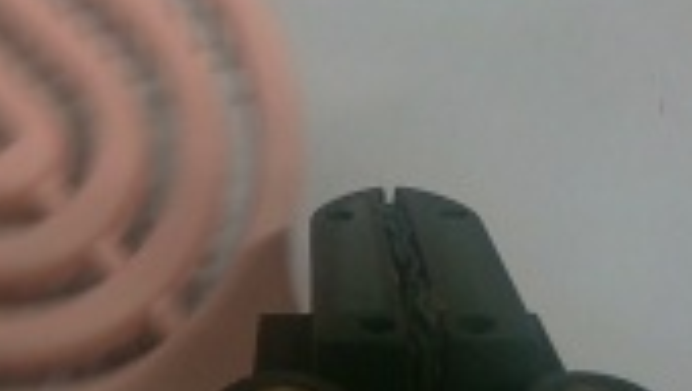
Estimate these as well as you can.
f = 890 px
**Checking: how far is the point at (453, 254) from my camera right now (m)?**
about 0.097 metres

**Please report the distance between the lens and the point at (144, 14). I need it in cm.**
about 15.0 centimetres

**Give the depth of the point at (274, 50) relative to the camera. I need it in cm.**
about 15.8 centimetres

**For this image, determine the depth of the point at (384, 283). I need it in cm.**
about 9.1 centimetres

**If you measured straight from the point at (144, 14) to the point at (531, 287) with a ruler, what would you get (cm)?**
about 7.9 centimetres

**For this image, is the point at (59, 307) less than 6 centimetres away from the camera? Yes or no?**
no

